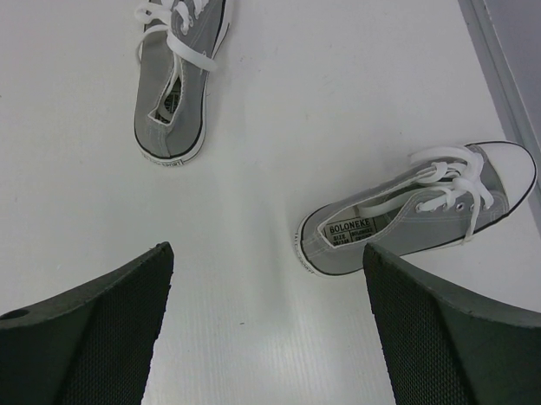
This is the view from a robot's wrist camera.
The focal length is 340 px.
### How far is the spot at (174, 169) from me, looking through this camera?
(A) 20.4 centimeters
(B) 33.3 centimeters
B

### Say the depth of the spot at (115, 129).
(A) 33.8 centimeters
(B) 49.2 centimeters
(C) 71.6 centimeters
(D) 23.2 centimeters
A

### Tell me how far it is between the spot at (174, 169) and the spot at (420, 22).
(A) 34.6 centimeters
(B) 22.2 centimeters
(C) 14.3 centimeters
A

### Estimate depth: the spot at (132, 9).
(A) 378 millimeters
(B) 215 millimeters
A

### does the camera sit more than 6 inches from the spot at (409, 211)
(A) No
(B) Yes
B

